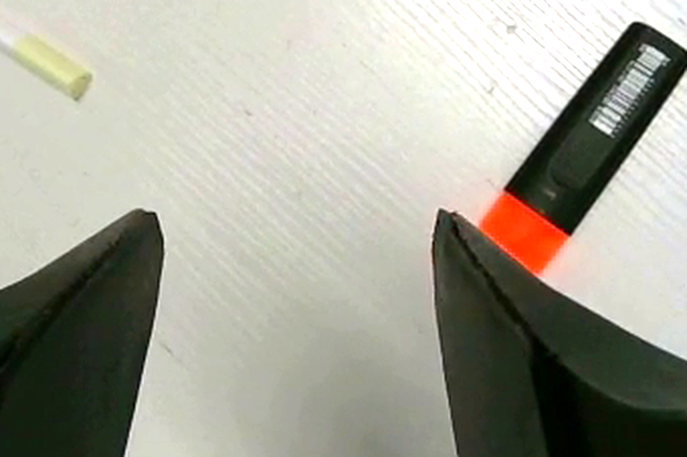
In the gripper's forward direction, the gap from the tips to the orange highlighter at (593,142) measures 87 millimetres.
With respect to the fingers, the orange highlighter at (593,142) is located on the right.
